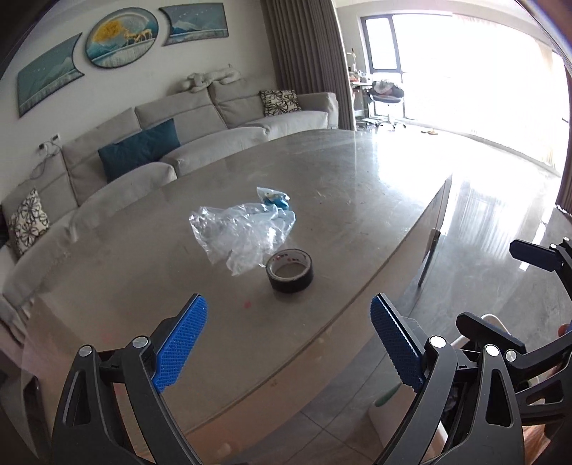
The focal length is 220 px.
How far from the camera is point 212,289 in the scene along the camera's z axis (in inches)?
9.34

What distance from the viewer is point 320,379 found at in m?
0.263

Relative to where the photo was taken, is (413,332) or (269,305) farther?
(269,305)

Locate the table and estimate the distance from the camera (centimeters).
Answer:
[357, 186], 37.9 centimeters

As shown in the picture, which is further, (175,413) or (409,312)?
(409,312)

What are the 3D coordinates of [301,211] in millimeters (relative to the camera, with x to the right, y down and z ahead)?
(22, -45, 340)

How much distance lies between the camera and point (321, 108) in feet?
6.000

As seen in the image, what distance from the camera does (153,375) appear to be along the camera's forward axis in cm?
5.6

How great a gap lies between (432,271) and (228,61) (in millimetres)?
2601

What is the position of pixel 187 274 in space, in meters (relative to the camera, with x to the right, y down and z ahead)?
(-0.130, 0.044, 0.266)

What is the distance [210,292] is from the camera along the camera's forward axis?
0.235 metres

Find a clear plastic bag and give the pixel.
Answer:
(243, 233)

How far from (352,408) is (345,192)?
49.1 cm

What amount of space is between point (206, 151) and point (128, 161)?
0.616 metres

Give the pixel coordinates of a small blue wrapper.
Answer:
(277, 200)

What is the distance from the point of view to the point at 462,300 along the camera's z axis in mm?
547

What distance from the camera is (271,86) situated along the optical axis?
210.3cm

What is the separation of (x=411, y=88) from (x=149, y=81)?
3849 millimetres

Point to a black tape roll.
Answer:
(290, 274)

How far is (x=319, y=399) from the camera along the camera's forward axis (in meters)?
0.433

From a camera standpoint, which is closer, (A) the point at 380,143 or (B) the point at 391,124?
(A) the point at 380,143
